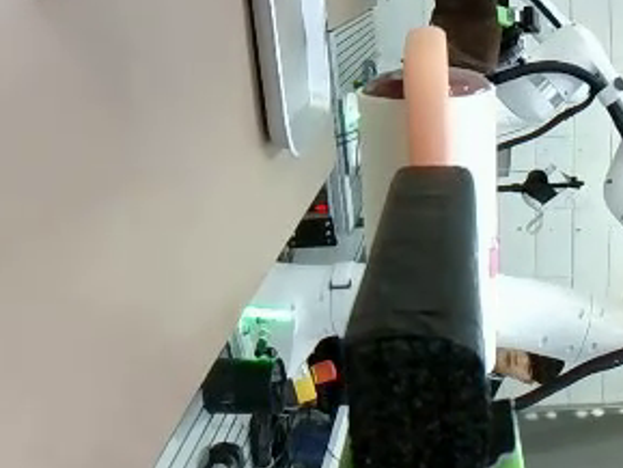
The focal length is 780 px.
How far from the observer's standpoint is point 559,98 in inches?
45.50

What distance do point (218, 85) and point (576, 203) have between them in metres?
3.33

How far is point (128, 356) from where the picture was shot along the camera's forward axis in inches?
20.54

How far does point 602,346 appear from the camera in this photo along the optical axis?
3.496 ft

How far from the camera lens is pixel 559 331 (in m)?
1.07

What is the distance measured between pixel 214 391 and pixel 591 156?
120.99 inches

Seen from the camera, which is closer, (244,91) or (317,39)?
(244,91)

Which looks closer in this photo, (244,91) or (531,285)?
(244,91)

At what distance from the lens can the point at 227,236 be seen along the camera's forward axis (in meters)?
0.73

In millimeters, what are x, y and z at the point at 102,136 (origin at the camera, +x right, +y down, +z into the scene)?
(-136, -62, 493)

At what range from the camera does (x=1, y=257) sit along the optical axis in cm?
37.9

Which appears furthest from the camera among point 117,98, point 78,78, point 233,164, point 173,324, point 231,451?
point 231,451

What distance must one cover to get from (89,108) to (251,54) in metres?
0.37

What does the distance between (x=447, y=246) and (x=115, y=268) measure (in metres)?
0.42

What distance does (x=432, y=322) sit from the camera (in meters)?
0.10

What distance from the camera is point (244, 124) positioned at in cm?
80.3

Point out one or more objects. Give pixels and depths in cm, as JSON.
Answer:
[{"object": "white lint roller", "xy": [434, 141], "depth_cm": 15.6}]

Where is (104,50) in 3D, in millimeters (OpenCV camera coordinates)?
(-138, -120, 496)
